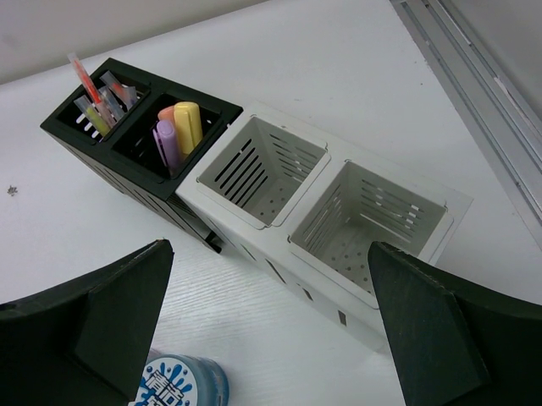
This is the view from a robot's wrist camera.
**Question:** If the camera pans left, does the black organizer at (x=124, y=158) leave the frame earlier or later than whatever is at the centre right now? Answer in JSON.
**Answer:** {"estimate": "later"}

**Question:** After spinning the image half a turn, is the round blue-lidded tub at (x=174, y=380) on the right-hand side? Answer in JSON.
**Answer:** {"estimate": "yes"}

**Question:** Would the yellow highlighter at (x=185, y=110) survive a crop that discards everything to the right of the gripper? Answer in JSON.
**Answer:** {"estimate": "yes"}

**Question:** If the centre marker had to be moved to sit on the round blue-lidded tub at (x=174, y=380), should the marker go left or right? Answer in JSON.
**Answer:** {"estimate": "left"}

**Question:** Sliding the black organizer at (x=124, y=158) straight sideways out of the frame, which way is the shorter trip, left or right? Answer in JSON.
**Answer:** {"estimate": "left"}

